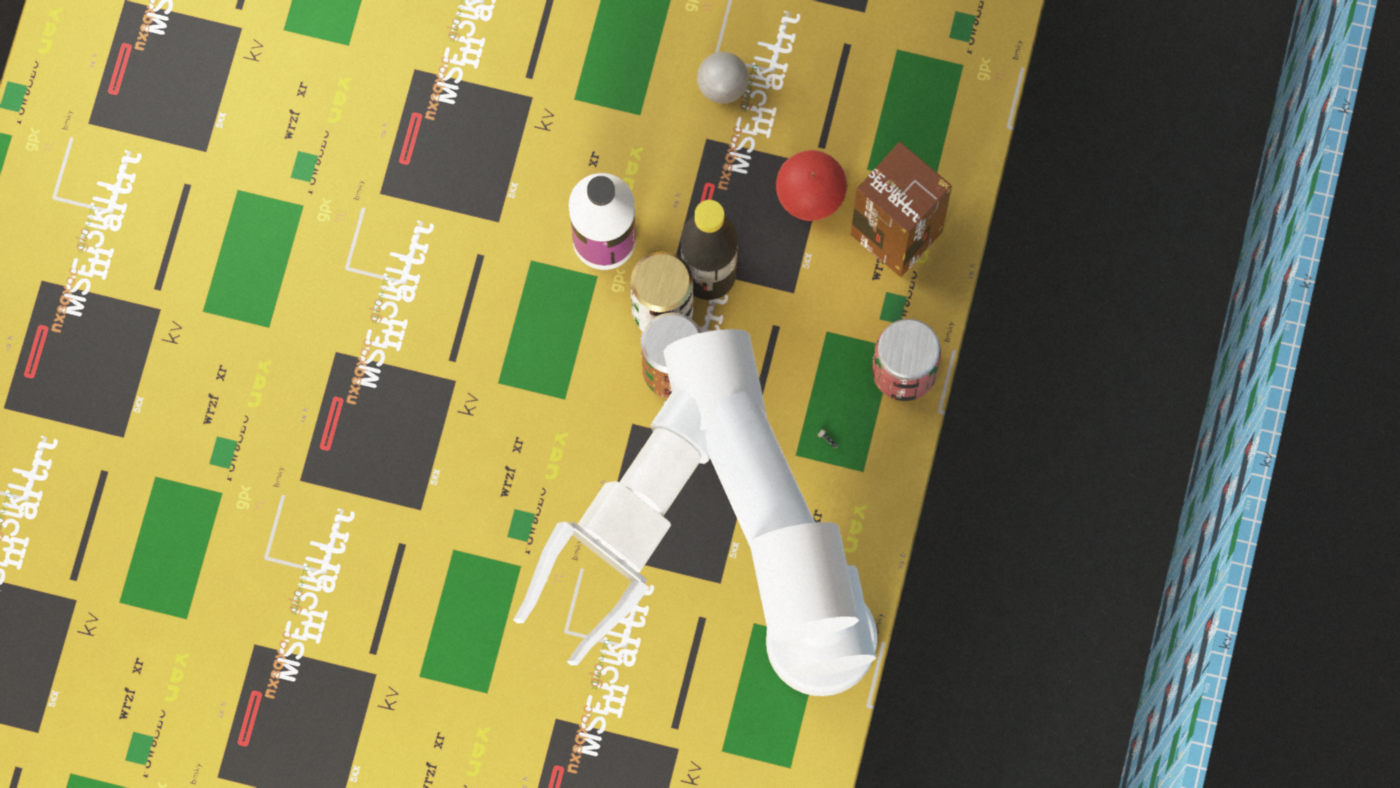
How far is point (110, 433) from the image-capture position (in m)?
4.573

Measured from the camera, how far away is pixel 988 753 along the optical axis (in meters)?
5.141

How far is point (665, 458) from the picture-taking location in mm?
4249

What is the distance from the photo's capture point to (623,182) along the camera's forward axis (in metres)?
4.500

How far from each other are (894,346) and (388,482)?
0.565 m

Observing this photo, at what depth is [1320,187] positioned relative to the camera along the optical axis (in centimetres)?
430.8

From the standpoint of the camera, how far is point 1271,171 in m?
5.069

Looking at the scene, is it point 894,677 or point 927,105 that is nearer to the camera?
point 927,105

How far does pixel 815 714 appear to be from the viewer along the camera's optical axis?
4500mm

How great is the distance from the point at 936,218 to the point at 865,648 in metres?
0.484

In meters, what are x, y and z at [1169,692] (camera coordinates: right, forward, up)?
(0.516, 4.655, -0.328)

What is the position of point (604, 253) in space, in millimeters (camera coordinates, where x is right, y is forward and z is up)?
(-103, 4555, 151)

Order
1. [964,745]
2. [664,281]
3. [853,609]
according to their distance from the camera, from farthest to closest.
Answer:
[964,745] > [664,281] > [853,609]

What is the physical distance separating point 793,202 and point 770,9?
0.246 metres

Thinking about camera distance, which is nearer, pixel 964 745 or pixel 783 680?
pixel 783 680

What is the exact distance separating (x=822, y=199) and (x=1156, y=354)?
0.831m

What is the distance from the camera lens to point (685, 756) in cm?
448.9
